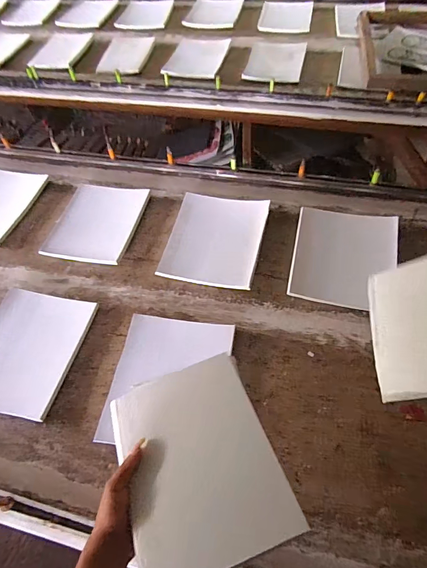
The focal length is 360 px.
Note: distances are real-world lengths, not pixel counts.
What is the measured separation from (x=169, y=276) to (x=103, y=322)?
181 millimetres

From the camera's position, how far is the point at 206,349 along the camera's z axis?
0.735 m

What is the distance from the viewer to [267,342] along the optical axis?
0.760 metres

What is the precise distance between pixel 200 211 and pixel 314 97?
60.4 centimetres

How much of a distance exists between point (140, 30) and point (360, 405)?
1636 millimetres

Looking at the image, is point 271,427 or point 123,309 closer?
point 271,427

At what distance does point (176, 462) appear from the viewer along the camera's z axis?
0.511 metres

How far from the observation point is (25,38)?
4.910 feet

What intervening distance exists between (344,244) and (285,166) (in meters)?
0.841

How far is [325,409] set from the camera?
2.264 feet

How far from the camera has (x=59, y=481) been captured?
64.7 centimetres

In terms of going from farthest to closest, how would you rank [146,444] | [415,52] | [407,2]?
1. [407,2]
2. [415,52]
3. [146,444]

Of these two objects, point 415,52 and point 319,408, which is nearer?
point 319,408

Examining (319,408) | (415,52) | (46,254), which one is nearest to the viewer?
(319,408)

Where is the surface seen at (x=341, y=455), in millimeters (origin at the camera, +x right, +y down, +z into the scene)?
(228, 305, 644)

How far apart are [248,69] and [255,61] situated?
0.046 metres

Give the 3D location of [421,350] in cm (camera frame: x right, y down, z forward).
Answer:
(31.1, 10.0, 54.0)

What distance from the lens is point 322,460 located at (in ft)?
2.106

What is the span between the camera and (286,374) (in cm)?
72.6

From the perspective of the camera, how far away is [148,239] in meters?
0.933

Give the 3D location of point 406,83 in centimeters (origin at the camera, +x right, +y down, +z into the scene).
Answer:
(60.5, -62.9, 113.3)

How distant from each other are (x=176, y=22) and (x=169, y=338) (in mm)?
1480

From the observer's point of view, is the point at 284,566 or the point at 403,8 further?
the point at 403,8
